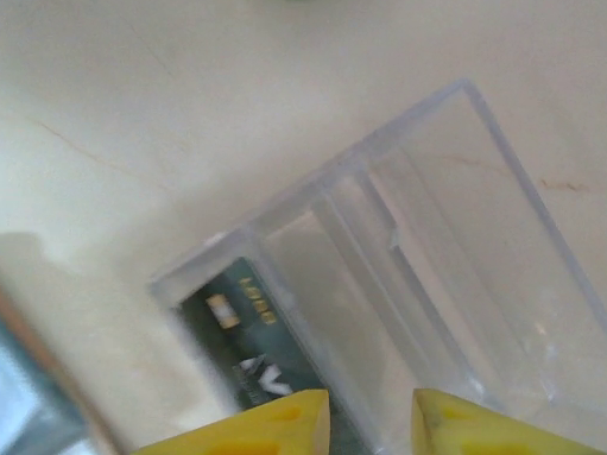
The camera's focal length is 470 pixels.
### The thin credit card near x=233, y=317 closer than 4.5 cm to the fingertips? (Y/N)
N

